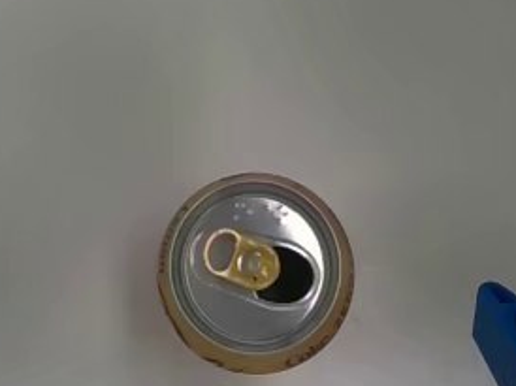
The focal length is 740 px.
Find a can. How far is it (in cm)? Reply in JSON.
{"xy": [251, 270], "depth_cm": 23.4}
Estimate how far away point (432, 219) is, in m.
0.356
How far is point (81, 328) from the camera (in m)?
0.350
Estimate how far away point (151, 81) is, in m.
0.391
